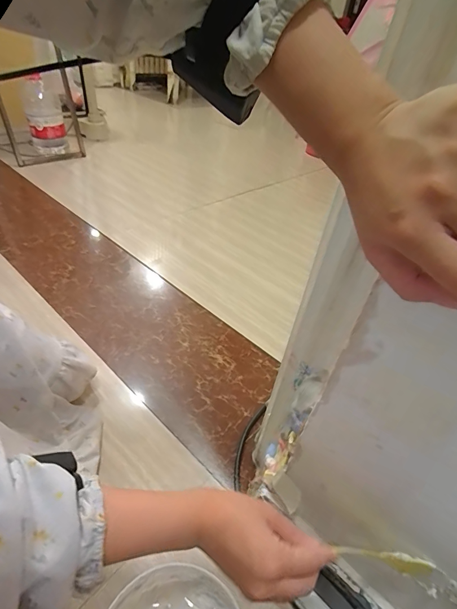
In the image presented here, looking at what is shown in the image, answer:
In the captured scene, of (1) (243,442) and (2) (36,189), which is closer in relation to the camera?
(1) (243,442)

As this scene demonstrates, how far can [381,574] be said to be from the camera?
1.225 ft

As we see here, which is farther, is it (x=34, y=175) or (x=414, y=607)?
(x=34, y=175)

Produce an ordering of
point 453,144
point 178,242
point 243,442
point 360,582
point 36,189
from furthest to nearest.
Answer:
point 36,189
point 178,242
point 243,442
point 360,582
point 453,144

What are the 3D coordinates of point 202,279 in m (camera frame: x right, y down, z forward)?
(-0.075, -0.074, 1.002)

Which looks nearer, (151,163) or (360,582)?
(360,582)

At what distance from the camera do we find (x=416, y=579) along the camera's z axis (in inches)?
13.26

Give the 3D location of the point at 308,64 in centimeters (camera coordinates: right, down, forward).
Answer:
(4.8, -14.4, 20.4)

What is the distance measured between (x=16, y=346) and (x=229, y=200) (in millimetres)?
1094

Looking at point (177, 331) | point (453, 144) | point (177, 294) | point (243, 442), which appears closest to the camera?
point (453, 144)

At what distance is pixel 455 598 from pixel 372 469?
0.455 ft

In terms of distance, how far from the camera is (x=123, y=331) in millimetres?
812

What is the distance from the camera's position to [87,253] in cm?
103.0

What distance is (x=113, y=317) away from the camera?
84.3cm

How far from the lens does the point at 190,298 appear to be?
36.61 inches

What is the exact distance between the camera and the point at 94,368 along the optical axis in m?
0.652

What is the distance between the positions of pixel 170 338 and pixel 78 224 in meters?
0.601

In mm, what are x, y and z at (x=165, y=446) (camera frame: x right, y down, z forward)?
(-113, 254, 610)

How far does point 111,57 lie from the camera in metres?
0.275

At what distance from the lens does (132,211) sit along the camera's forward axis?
4.225ft

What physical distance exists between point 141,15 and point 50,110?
5.311ft

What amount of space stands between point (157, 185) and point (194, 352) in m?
0.979

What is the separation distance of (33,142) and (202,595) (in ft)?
5.830
